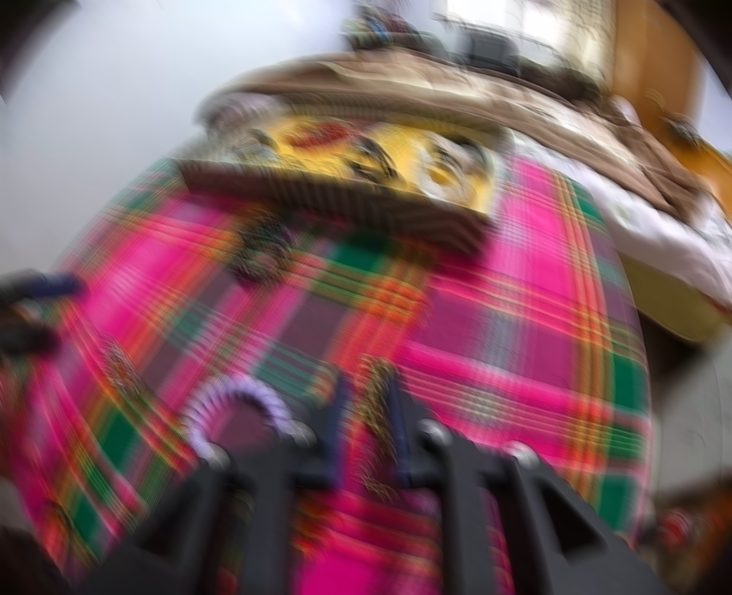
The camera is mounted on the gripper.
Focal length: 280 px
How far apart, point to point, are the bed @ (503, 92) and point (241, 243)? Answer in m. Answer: About 1.22 m
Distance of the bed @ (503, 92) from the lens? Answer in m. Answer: About 0.79 m
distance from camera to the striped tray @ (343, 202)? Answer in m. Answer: About 0.19 m
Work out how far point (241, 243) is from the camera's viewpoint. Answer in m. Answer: About 0.19 m
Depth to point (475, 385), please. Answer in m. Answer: About 0.13 m
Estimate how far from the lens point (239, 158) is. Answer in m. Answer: About 0.27 m
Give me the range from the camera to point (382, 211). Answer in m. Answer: About 0.18 m
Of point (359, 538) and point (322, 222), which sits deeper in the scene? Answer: Point (322, 222)
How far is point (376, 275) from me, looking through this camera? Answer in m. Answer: About 0.17 m
